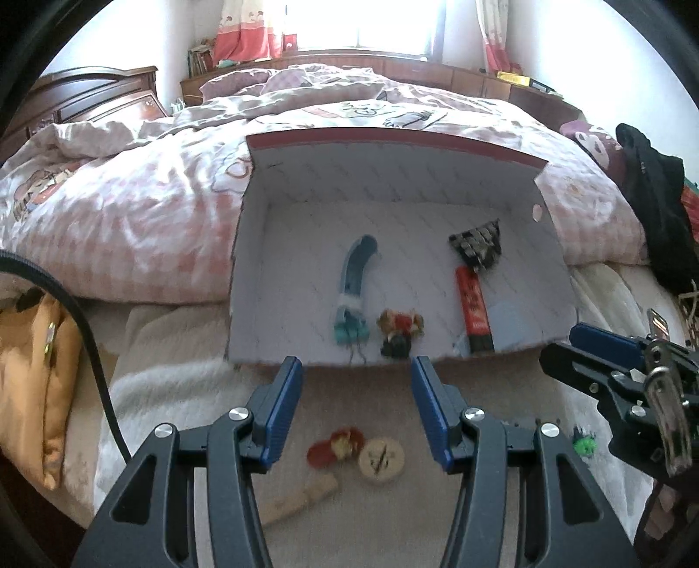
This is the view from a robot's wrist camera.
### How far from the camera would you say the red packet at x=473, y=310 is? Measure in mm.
204 millimeters.

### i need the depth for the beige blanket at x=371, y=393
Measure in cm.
19.2 centimeters.

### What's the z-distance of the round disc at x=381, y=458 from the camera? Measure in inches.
5.8 inches.

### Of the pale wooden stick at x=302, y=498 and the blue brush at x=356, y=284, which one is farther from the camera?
The blue brush.

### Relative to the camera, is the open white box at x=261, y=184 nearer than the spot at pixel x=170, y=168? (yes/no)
Yes.

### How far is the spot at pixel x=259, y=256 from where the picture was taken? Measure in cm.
22.9 centimeters.

